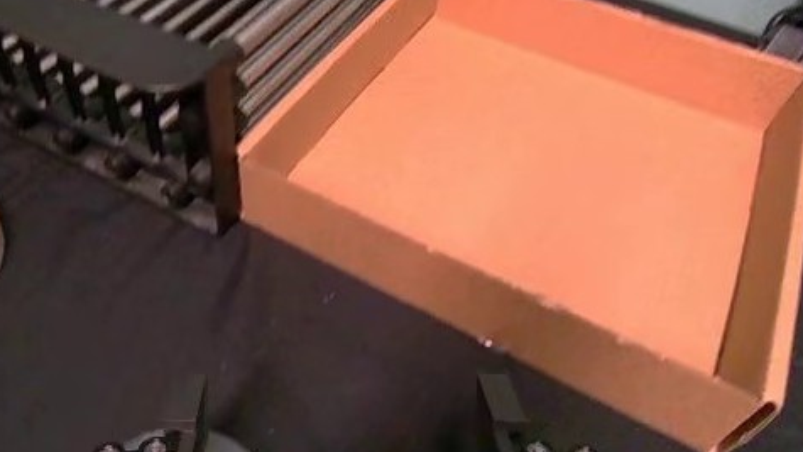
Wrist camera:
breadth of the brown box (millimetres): 203
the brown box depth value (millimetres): 313
